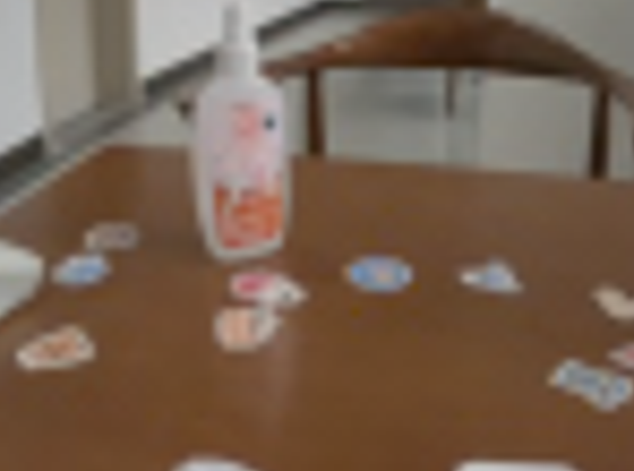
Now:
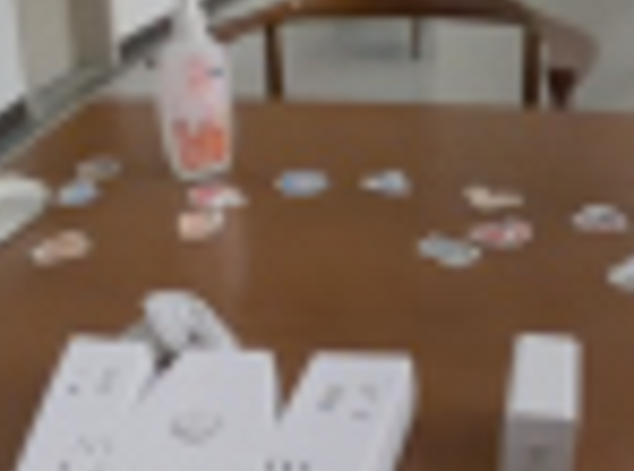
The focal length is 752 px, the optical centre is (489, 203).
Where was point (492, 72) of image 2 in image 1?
[553, 136]
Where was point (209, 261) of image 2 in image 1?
[257, 385]
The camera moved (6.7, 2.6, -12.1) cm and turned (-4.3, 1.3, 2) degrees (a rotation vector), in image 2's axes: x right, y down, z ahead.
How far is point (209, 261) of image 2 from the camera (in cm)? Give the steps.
In image 1: (257, 385)
Lens distortion: too large to triangulate
Estimated depth ≈ 44.0 cm
